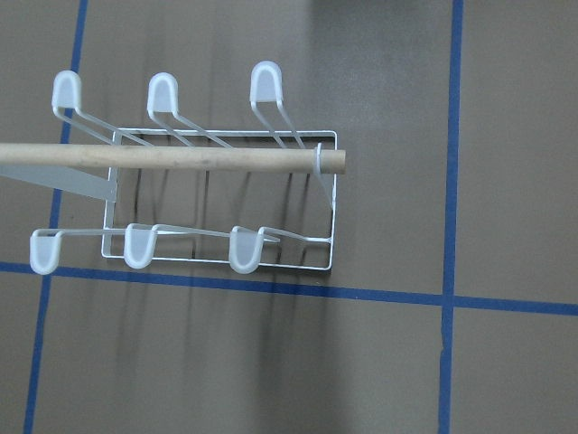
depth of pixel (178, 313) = 40.9 centimeters
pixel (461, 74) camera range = 39.6 centimeters
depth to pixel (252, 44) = 42.9 centimeters
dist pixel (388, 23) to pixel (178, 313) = 35.2 centimeters
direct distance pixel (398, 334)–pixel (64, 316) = 33.2 centimeters
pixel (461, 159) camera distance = 38.8 centimeters
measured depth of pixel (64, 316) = 42.5 centimeters
